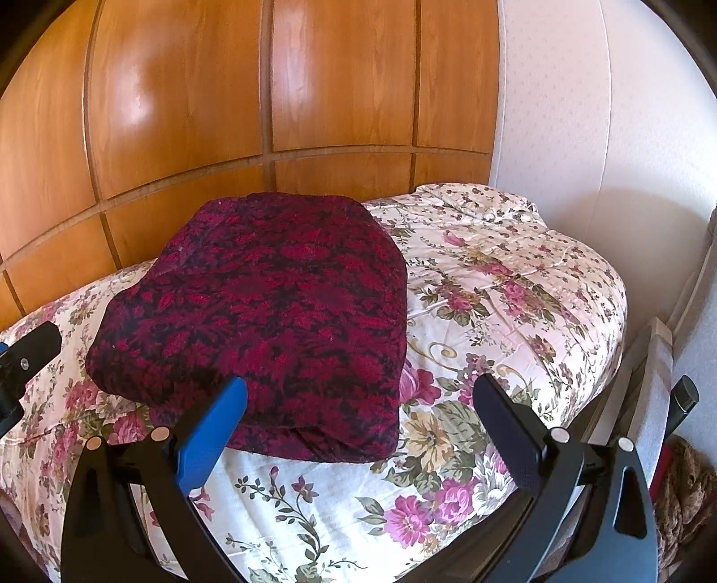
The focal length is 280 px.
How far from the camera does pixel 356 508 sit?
0.157 m

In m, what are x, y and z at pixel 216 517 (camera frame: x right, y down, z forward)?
(-0.102, 0.159, 0.134)

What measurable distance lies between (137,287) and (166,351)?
64 mm

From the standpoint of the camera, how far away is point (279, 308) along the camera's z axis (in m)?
0.163

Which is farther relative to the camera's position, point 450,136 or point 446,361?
point 450,136

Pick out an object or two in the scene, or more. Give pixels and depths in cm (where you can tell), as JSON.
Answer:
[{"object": "dark red patterned garment", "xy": [268, 323], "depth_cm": 15.4}, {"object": "white wall", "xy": [582, 112]}]

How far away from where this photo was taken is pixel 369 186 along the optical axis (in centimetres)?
68.9

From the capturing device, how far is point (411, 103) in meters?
0.599

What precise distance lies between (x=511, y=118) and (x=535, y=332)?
0.880m

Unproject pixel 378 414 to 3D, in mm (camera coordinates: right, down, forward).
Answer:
(12, 62, 140)

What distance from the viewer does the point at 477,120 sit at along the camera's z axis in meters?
0.728

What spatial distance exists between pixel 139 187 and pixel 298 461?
1.906ft

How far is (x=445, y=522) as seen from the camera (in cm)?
15.2

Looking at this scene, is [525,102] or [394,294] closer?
[394,294]

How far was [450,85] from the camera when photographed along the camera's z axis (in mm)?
609

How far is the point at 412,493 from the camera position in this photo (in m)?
0.167

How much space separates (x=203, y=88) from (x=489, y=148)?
3.036ft

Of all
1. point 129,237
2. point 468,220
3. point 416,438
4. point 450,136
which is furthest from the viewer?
point 450,136
